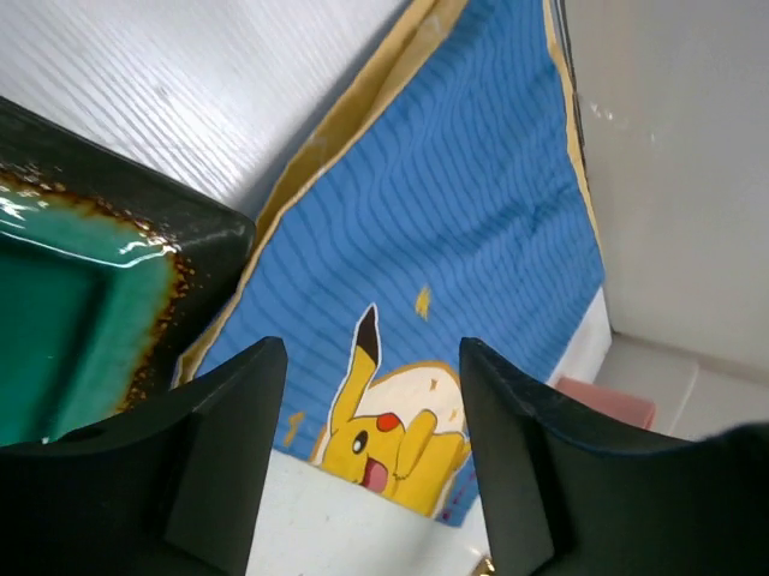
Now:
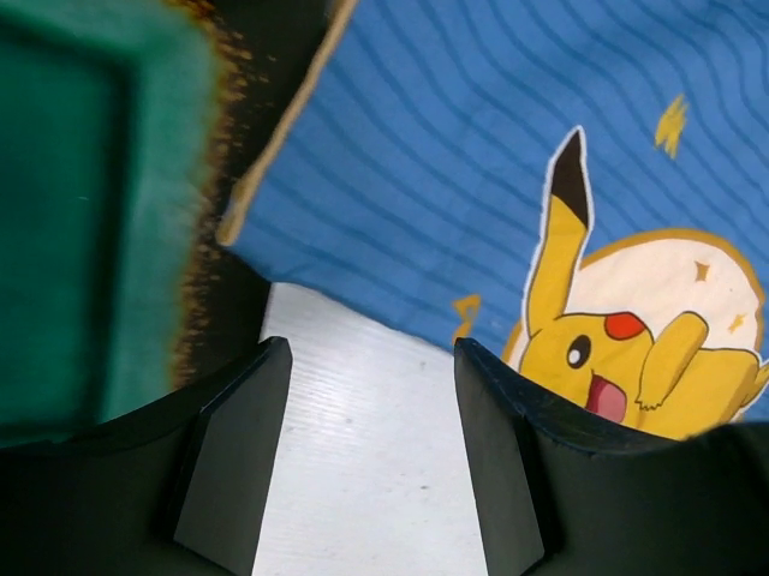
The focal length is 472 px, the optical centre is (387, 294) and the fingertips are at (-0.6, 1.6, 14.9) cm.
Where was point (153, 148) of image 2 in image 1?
[113, 325]
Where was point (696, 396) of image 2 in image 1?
[429, 467]
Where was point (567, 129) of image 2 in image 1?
[366, 305]
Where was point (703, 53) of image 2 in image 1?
[436, 263]
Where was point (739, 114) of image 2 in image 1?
[456, 295]
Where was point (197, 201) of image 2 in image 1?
[136, 360]
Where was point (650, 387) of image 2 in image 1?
[402, 463]
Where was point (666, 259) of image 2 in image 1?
[416, 379]
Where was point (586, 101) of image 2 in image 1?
[377, 289]
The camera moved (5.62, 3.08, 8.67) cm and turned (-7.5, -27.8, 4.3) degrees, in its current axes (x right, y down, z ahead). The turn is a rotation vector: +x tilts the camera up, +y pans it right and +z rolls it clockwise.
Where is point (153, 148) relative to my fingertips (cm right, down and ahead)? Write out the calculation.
Match in image 1: (113, 325)
Lens distortion: small
With the camera's turn undone = (113, 325) rotated by (7.5, 27.8, -4.3) degrees = (368, 272)
Shift in x = 368 - 153 = 215 px
Pixels from centre = 368 - 387 = -19 px
Depth = (focal length * move right - pixels from centre * move ahead) / shift = (472 * 5.62 - (-19) * 8.67) / 215 = (2652.64 - (-164.73)) / 215 = 2817.37 / 215 = 13.1 cm
Right of the camera = (x - centre x) * depth / focal length = (153 - 387) * 13.1 / 472 = -6.5 cm
Down from the camera = (y - centre y) * depth / focal length = (148 - 294) * 13.1 / 472 = -4.1 cm
From the fingertips = (right, down, depth) - fingertips = (-6.5, -4.1, 13.1) - (-0.6, 1.6, 14.9) = (-5.9, -5.7, -1.8) cm
Between the fingers? no
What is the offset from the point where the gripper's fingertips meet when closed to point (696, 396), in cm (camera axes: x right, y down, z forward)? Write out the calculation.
Match in image 1: (429, 467)
Lens distortion: small
With the camera's turn undone = (429, 467) rotated by (7.5, 27.8, -4.3) degrees = (698, 410)
Shift in y = 410 - 396 = 14 px
Pixels from centre = 410 - 294 = 116 px
Depth = (focal length * move down - pixels from centre * move ahead) / shift = (472 * 3.08 - 116 * 8.67) / 14 = (1453.76 - 1005.72) / 14 = 448.04 / 14 = 32.0 cm
Right of the camera ≈ 21.2 cm
Down from the camera ≈ 7.0 cm
From the fingertips = (right, down, depth) - fingertips = (21.2, 7.0, 32.0) - (-0.6, 1.6, 14.9) = (21.8, 5.4, 17.1) cm
Between the fingers? no
